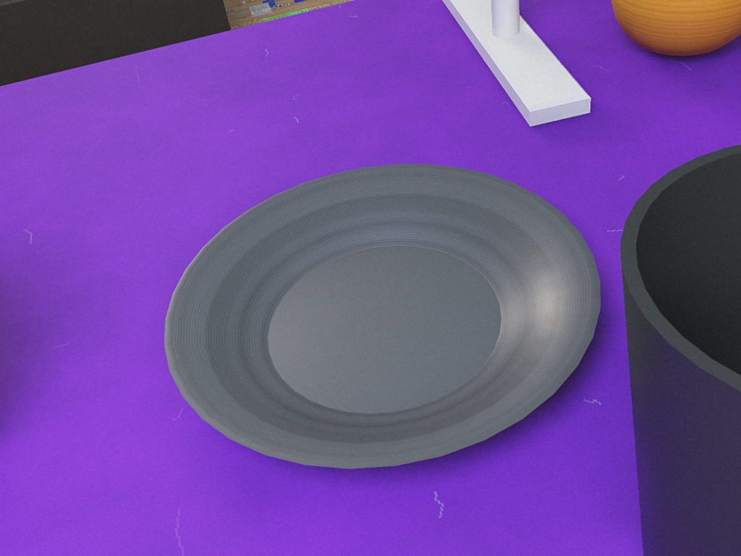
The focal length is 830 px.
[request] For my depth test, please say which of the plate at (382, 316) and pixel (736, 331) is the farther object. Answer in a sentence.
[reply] Ranking the plate at (382, 316) and pixel (736, 331) by depth, the farther comes out as the plate at (382, 316).
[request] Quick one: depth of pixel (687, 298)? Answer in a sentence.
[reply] Looking through the camera, pixel (687, 298) is about 20.0 centimetres away.
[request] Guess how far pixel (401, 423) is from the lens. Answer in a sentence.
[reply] Relative to the camera, pixel (401, 423) sits at a depth of 26.5 centimetres.
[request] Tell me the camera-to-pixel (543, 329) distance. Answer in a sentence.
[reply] From the lens, pixel (543, 329) is about 28.3 centimetres away.
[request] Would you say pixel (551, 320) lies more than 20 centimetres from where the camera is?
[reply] Yes
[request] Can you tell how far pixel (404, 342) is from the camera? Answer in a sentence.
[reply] In this image, the depth of pixel (404, 342) is roughly 29.9 centimetres.
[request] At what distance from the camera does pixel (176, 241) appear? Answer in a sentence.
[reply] The estimated depth of pixel (176, 241) from the camera is 37.1 centimetres.
